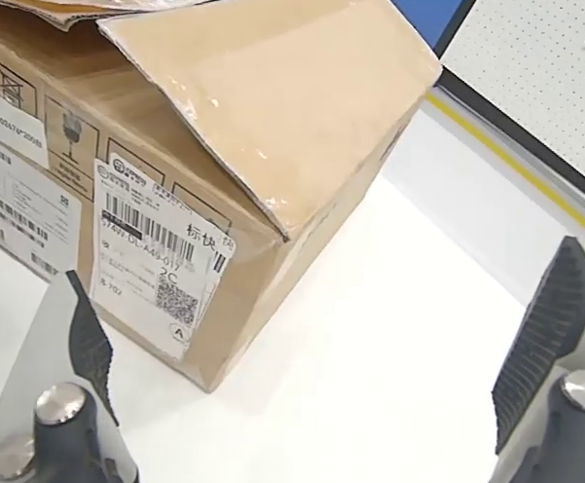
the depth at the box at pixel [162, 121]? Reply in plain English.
Estimated at 227 mm.

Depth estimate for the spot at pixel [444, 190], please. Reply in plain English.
About 1702 mm.

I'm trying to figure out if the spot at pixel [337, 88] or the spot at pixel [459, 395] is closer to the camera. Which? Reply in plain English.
The spot at pixel [337, 88] is closest.

